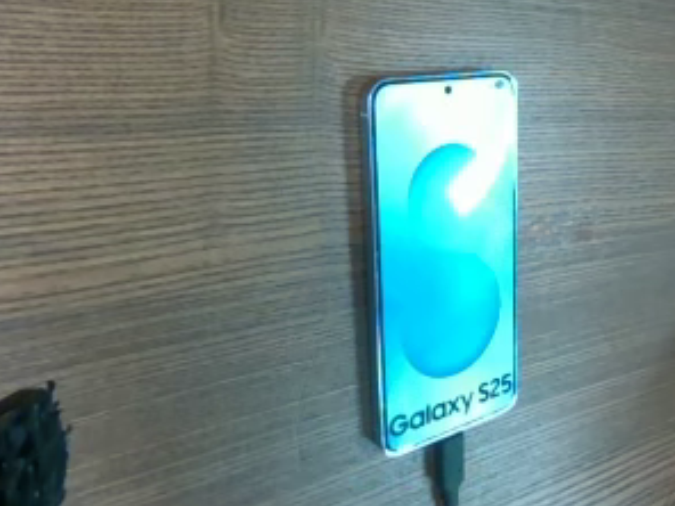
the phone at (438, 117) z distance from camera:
276 mm
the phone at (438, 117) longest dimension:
144 mm
